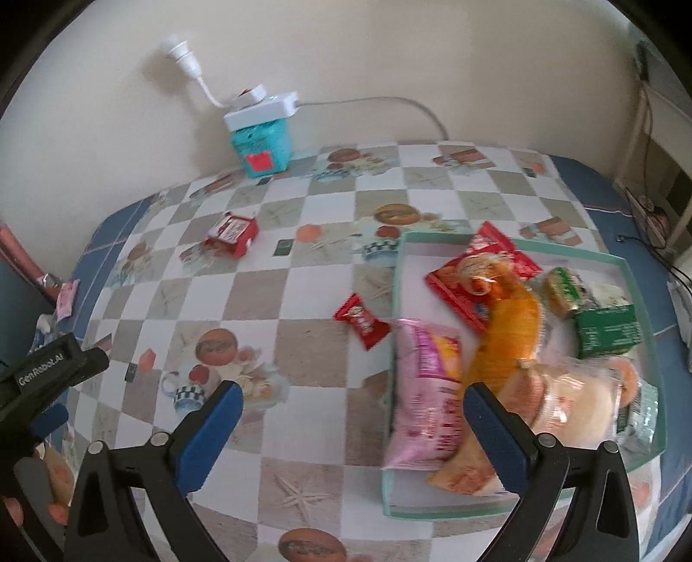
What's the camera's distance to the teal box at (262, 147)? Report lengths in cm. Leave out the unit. 33.6
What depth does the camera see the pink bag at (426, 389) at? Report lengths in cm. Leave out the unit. 14.7
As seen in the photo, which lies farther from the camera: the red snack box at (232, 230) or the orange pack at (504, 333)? red snack box
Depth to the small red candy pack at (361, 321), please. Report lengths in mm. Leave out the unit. 215
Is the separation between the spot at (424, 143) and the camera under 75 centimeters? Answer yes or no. Yes
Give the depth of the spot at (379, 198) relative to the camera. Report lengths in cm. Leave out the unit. 31.2
